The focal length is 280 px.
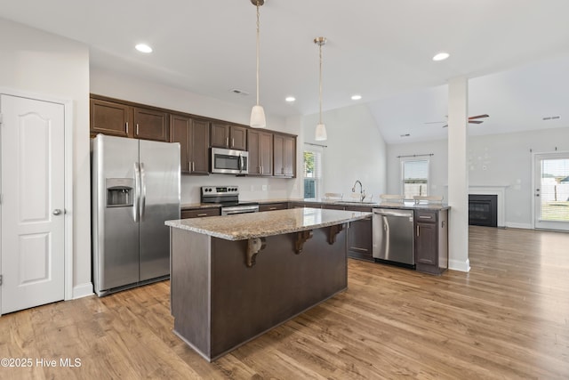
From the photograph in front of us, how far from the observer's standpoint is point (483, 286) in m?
3.38

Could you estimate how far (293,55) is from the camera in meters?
3.33

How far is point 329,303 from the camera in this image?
9.60 feet

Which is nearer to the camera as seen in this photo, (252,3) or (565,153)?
(252,3)

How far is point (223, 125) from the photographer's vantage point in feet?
15.9

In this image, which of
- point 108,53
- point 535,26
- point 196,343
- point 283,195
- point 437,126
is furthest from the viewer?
point 437,126

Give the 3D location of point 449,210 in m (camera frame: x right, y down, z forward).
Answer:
(2.36, 0.29, 4.05)

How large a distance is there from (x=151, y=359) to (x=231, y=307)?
2.06ft

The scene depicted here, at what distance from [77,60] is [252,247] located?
9.31 ft

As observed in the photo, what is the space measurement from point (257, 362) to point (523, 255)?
5.07m

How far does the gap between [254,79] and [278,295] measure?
2.97m

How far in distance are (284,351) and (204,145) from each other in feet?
11.1

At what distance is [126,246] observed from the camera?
327 centimetres

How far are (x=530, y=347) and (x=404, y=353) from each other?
3.12ft

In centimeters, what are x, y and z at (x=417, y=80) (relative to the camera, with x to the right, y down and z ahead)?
(193, -159, 413)

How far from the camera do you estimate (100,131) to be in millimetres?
3502

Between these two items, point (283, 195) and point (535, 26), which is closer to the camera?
point (535, 26)

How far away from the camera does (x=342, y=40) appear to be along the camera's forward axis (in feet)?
9.78

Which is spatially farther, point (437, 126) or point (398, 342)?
point (437, 126)

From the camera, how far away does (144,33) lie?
111 inches

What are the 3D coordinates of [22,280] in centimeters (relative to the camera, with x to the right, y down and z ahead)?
(-253, 87, 274)

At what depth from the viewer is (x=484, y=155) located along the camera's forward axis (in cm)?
818

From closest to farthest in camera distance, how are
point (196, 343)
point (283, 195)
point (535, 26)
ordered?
point (196, 343) < point (535, 26) < point (283, 195)
